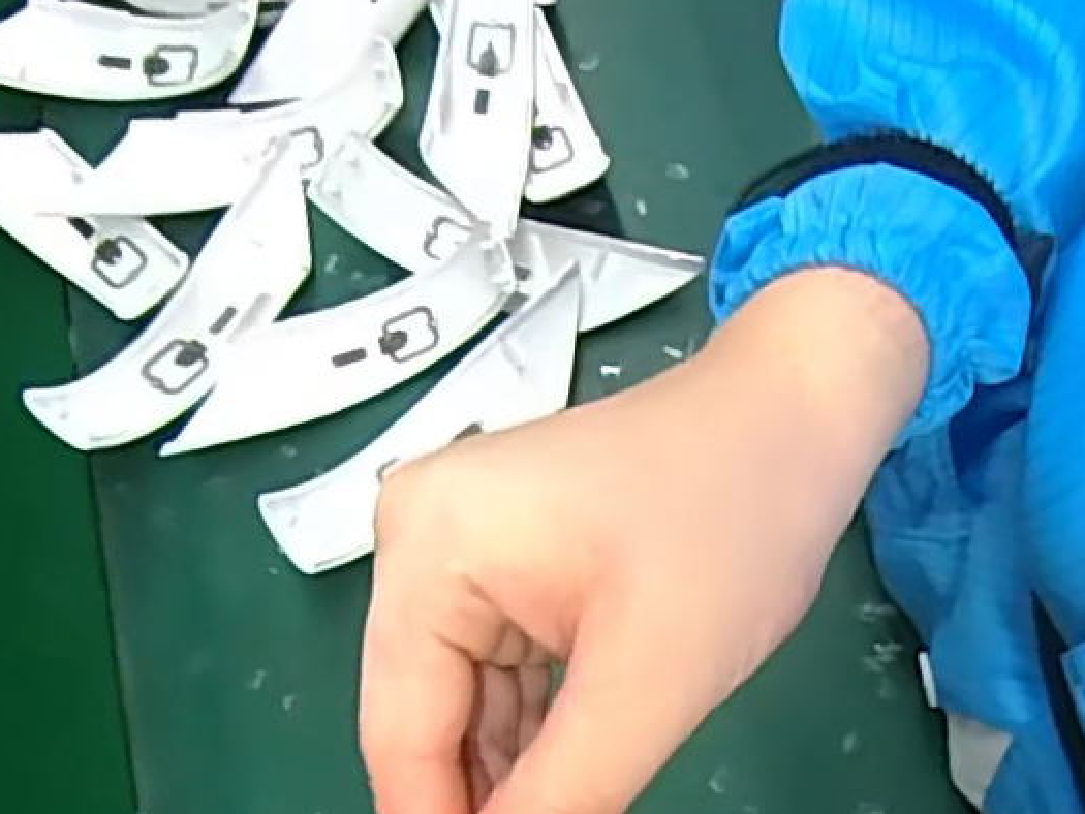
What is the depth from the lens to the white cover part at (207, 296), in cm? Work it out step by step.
Edges: (47, 432), (305, 184)
True size across the view ≈ 17.0 cm
Apparent size = √((305 − 47)² + (432 − 184)²) = 358 px
Focal length ≈ 1230 px
Distance from the camera = focal length × true size ÷ apparent size = 1230 × 17.0 ÷ 358 = 58.4 cm
